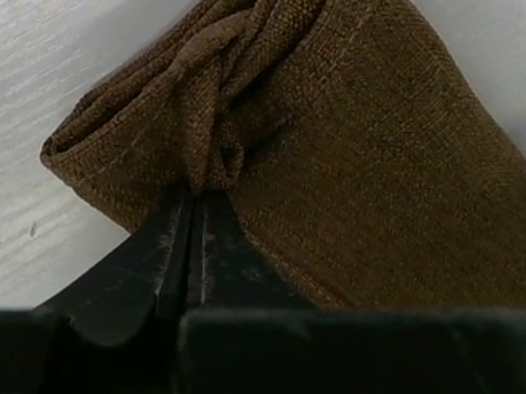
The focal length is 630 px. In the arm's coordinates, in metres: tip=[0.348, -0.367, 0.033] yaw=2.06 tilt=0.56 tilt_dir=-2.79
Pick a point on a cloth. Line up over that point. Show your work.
Cloth: pixel (304, 94)
Where the gripper would land: (193, 169)
Offset right in the image ≈ 0.026 m
Offset up in the image ≈ 0.023 m
Image right, in the arm's axes = (cos(yaw), sin(yaw)) = (cos(2.06), sin(2.06)) = (-0.470, 0.883)
Image up, in the arm's axes = (-sin(yaw), cos(yaw)) = (-0.883, -0.470)
Move = offset right × image right + offset up × image up = 0.026 × (-0.470, 0.883) + 0.023 × (-0.883, -0.470) = (-0.033, 0.012) m
Goal = tip + move = (0.348, -0.367) + (-0.033, 0.012) = (0.315, -0.355) m
Length of the move = √((-0.033)² + 0.012²) = 0.035 m
Lined up before moving (within 0.02 m)? 0.035 ≥ 0.02, so no
